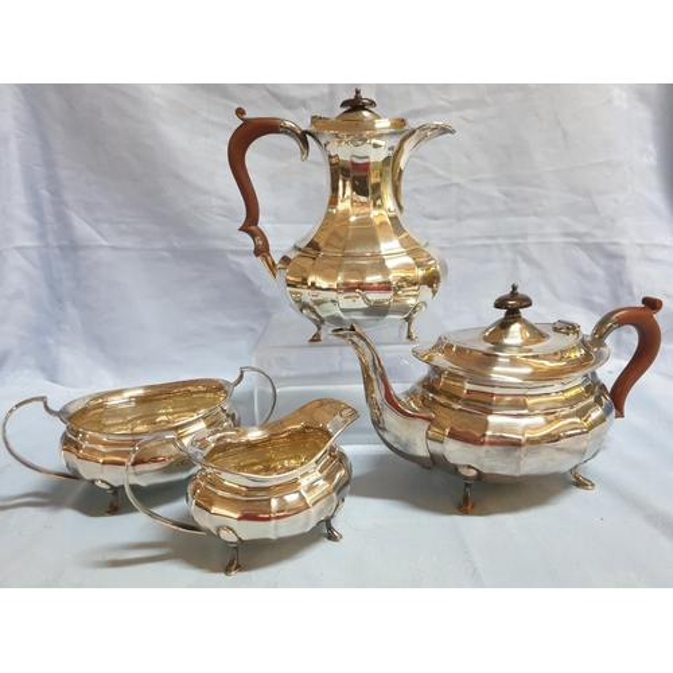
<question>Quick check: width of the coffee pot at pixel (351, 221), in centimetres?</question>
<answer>About 20.5 centimetres.</answer>
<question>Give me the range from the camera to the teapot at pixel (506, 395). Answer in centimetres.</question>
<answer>Approximately 79.1 centimetres.</answer>
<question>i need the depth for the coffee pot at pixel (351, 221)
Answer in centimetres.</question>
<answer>The camera is 89.8 centimetres from the coffee pot at pixel (351, 221).</answer>
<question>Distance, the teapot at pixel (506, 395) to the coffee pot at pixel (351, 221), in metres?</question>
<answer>It's about 0.221 metres.</answer>
